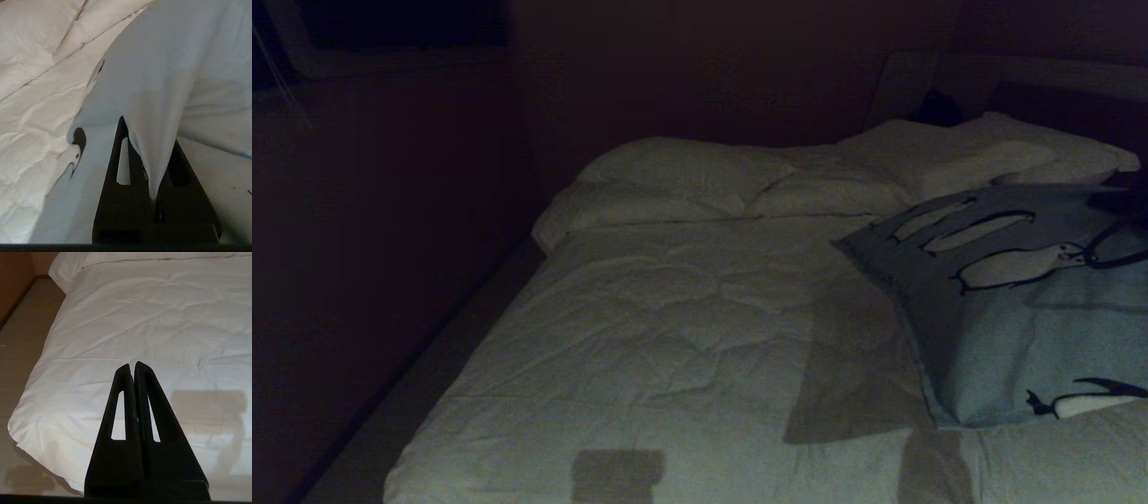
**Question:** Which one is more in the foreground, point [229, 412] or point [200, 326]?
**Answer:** Closer: point [229, 412]

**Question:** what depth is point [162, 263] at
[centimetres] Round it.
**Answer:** 102 centimeters, roughly.

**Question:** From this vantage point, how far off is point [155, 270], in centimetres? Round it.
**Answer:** Around 95 centimeters.

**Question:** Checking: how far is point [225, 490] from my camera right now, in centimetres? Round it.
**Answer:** I'd say 42 centimeters.

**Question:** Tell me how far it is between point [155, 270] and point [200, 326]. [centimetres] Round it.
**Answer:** roughly 44 centimeters

